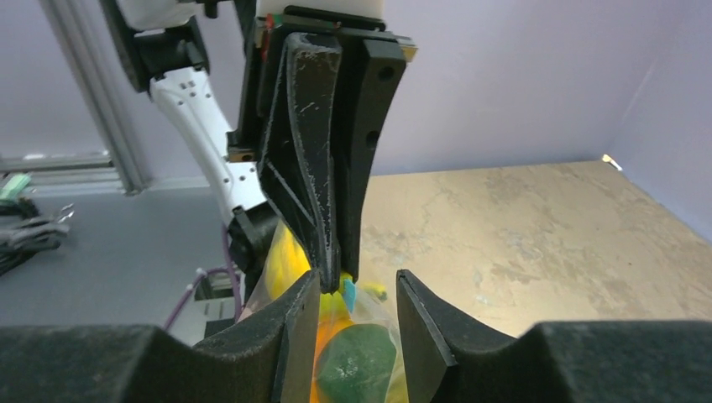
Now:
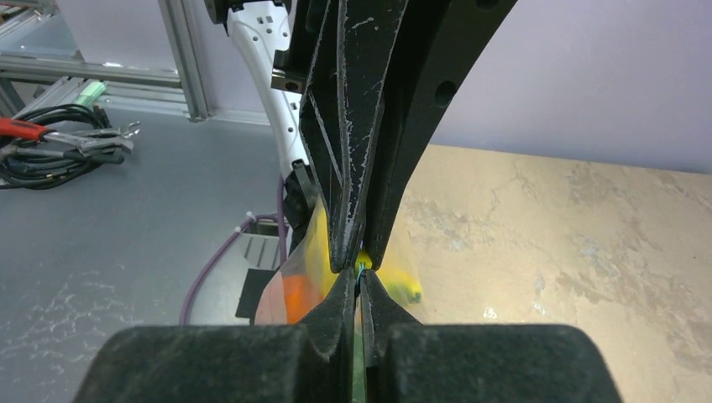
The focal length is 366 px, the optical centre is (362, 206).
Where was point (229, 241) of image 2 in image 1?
[183, 300]
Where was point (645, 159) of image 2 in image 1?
[544, 156]
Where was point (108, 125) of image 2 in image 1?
[38, 214]
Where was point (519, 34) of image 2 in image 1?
[414, 71]
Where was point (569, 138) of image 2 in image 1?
[479, 150]
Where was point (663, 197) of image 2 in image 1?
[564, 185]
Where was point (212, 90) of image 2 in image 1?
[144, 163]
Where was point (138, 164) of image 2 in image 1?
[75, 246]
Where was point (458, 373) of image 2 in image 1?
on the gripper
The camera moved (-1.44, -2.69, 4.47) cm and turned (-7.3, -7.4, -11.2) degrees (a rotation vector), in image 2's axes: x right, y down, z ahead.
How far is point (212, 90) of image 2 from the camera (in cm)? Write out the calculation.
Same point in image 1: (144, 163)
Lens distortion: small
Corrected for the turn = (144, 163) rotated by (7.3, 7.4, 11.2) degrees = (214, 83)
Disparity in y = 83 - 90 = -7 px, too small to triangulate
Depth by eye ~ 65.5 cm
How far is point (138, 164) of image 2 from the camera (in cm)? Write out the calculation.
Same point in image 1: (75, 246)
Lens distortion: small
Corrected for the turn = (75, 246) rotated by (7.3, 7.4, 11.2) degrees = (146, 151)
Disparity in y = 151 - 164 = -13 px
Pixels from centre = 151 - 206 = -55 px
Depth = (focal length * move down - pixels from centre * move ahead) / disparity = (366 * (-2.69) - (-55) * 4.47) / (-13) = (-984.54 - (-245.85)) / (-13) = -738.69 / (-13) = 56.8 cm
